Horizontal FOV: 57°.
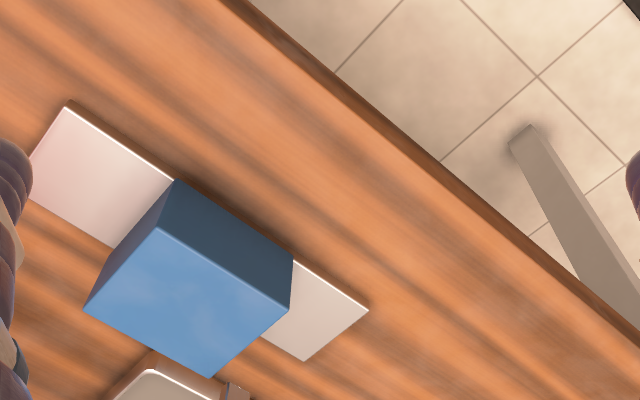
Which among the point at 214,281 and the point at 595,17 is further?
the point at 595,17

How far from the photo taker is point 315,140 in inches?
15.01

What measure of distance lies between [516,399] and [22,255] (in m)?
0.499

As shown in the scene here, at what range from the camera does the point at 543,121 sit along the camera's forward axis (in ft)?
3.880

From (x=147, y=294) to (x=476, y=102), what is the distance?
0.936 m

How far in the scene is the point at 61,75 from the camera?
35.9cm

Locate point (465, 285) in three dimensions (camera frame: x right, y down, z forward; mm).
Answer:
(112, 66, 449)

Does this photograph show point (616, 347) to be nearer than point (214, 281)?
No

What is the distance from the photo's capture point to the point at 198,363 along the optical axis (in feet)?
1.309

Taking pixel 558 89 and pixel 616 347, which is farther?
pixel 558 89

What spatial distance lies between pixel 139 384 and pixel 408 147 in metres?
0.316

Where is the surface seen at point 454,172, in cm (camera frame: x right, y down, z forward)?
(28.8, -5.9, 125.2)

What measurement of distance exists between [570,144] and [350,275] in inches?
36.56

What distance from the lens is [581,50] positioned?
1.100m

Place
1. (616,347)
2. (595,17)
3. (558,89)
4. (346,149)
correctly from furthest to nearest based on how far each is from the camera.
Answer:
(558,89), (595,17), (616,347), (346,149)

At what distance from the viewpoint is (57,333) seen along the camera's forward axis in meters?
0.485

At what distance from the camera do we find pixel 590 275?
84.6 cm

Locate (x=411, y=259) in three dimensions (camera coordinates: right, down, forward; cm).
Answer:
(6.8, 4.4, 43.5)

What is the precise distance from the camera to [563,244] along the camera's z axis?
0.922m

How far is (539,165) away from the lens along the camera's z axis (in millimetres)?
1083

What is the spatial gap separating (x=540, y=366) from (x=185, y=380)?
0.300 metres

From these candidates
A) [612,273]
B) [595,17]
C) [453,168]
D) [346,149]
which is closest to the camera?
[346,149]

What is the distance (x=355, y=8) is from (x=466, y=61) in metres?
0.237
